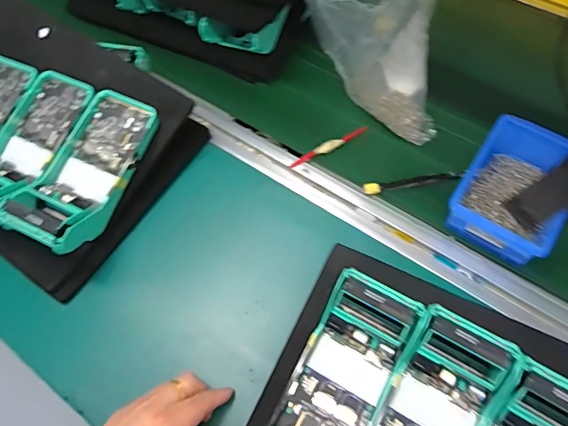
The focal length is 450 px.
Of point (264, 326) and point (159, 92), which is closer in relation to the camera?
point (159, 92)

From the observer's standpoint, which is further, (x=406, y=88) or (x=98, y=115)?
(x=406, y=88)

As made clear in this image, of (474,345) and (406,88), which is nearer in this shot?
(474,345)

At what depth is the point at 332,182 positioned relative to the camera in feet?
1.739

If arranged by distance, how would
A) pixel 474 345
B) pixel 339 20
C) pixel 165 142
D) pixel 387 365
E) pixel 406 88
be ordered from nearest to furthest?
pixel 474 345 < pixel 387 365 < pixel 339 20 < pixel 165 142 < pixel 406 88

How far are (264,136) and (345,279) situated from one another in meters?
0.252

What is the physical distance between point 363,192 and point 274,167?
0.355ft

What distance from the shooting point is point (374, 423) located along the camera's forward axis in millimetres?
386

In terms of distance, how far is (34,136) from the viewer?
502 mm

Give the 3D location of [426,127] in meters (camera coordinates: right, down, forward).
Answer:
(0.175, -0.107, 0.548)

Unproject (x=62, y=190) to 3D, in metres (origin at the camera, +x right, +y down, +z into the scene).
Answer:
(-0.231, -0.026, 0.475)

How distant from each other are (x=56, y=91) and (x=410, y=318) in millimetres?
446

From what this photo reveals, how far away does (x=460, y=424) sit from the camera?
0.392 metres

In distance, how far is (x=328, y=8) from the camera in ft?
1.478

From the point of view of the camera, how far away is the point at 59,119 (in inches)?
19.72

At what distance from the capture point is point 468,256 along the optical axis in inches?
18.80

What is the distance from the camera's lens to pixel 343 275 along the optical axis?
39.9 centimetres

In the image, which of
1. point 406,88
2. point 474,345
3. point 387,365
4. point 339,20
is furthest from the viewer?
point 406,88

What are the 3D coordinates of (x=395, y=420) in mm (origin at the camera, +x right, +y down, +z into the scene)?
(93, 171, 392)

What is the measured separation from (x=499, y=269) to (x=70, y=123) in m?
0.480

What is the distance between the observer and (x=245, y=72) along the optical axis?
1.997 ft

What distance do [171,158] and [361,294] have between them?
0.278 metres

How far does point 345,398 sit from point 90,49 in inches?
18.41
